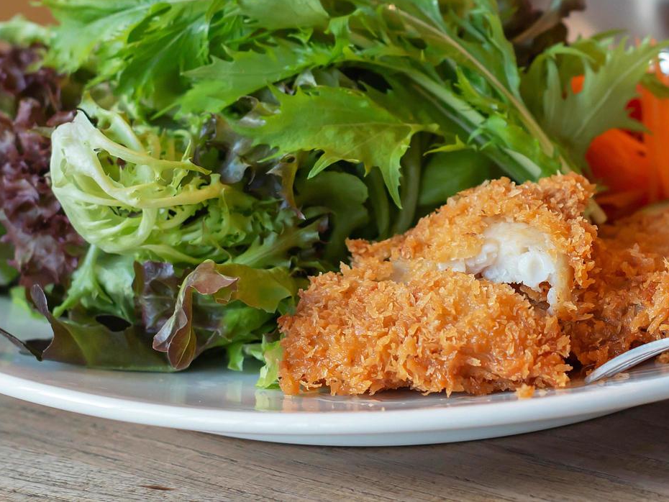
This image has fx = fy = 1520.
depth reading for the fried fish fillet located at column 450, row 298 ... 36.8 cm.
